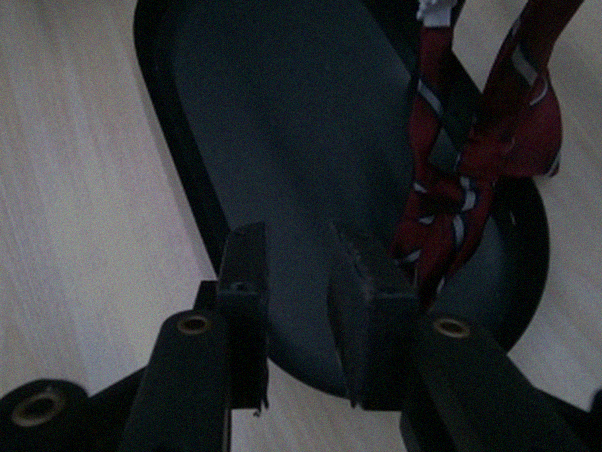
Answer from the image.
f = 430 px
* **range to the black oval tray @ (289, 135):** 9.9 in
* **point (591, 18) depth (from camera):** 10.5 in
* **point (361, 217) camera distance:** 9.3 in
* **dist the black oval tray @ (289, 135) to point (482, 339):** 7.8 in
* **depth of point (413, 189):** 9.0 in
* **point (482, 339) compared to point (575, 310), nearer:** Point (482, 339)
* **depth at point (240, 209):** 9.5 in
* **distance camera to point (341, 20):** 10.6 in
